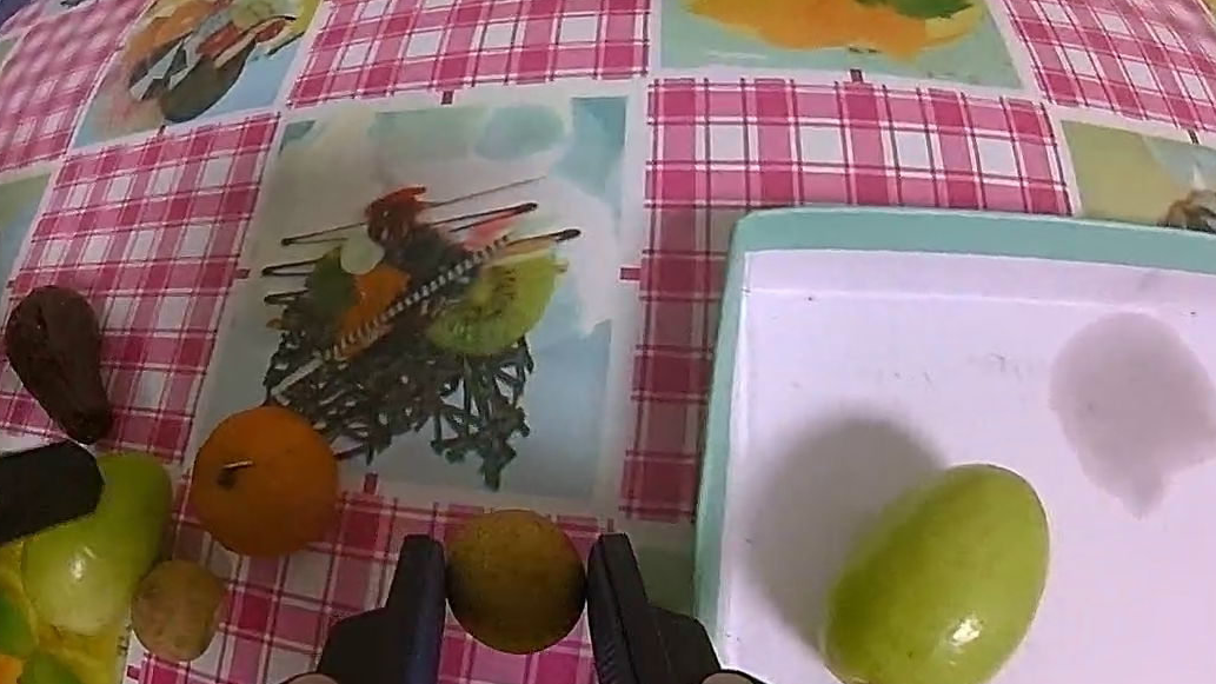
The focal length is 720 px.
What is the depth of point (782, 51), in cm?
18.8
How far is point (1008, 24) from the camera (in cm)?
17.4
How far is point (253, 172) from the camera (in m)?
0.226
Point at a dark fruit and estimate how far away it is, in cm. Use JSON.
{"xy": [55, 324], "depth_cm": 19.5}
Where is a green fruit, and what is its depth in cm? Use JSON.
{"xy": [932, 601], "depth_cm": 10.0}
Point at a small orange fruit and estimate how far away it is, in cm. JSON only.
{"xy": [265, 484], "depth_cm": 15.3}
